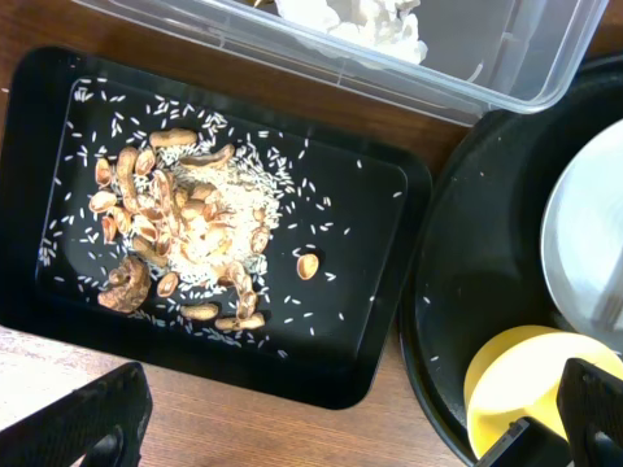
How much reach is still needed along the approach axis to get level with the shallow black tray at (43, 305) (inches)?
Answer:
7.3 inches
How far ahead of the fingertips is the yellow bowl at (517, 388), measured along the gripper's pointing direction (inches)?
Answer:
6.7 inches
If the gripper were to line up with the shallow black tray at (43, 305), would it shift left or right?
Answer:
left
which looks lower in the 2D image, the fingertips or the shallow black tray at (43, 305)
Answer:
the fingertips
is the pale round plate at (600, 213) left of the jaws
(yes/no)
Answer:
no
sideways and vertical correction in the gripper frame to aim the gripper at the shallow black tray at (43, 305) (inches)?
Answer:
left by 9.2 inches, down by 4.4 inches
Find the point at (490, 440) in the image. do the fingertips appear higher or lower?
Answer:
higher
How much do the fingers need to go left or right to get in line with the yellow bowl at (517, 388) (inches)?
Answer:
right by 4.9 inches
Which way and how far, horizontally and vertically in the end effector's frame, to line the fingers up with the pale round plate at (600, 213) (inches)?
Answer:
right by 7.3 inches, down by 2.1 inches
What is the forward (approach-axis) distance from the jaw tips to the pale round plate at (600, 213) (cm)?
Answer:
22.4 centimeters
